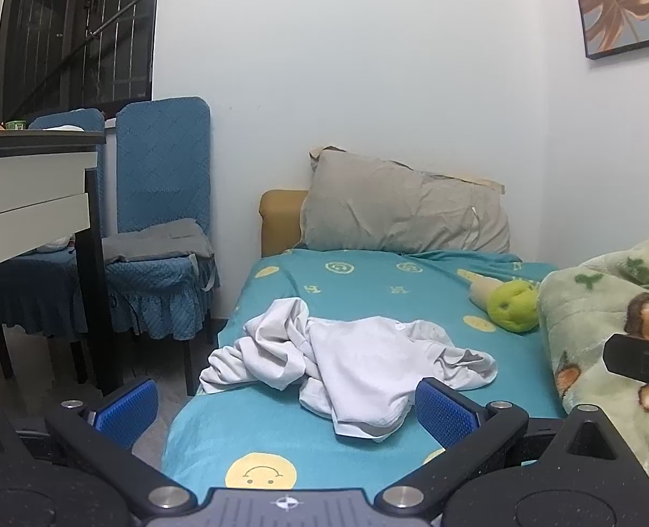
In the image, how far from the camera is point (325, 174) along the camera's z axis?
4.139 ft

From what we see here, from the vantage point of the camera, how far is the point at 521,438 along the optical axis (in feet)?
0.282

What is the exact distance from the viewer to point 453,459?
72 mm

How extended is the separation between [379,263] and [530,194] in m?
0.802

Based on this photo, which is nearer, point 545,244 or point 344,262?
point 344,262

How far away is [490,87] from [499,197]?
0.444 meters

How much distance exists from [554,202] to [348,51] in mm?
961

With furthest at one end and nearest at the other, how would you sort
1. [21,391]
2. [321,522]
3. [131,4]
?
1. [131,4]
2. [21,391]
3. [321,522]

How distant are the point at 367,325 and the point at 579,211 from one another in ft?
3.794

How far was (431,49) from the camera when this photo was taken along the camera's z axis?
1.296 meters

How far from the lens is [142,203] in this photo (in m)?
1.325

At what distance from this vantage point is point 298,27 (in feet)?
4.155

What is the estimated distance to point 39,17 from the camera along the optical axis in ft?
4.158

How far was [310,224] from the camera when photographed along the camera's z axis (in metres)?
1.241

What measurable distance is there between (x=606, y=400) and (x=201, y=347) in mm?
1219

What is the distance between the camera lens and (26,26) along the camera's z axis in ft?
4.176

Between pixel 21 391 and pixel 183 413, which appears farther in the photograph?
pixel 21 391

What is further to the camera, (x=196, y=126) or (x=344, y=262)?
(x=196, y=126)

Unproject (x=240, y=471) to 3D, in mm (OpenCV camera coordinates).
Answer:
(-80, 207, 355)

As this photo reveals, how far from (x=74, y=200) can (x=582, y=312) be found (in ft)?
2.877

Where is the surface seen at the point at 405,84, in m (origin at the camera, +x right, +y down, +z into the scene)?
(0.303, -0.646, 1.326)

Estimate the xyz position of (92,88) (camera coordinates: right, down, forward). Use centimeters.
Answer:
(-95.4, -76.3, 136.8)

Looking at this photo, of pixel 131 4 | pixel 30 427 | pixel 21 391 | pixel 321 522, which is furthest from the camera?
pixel 131 4
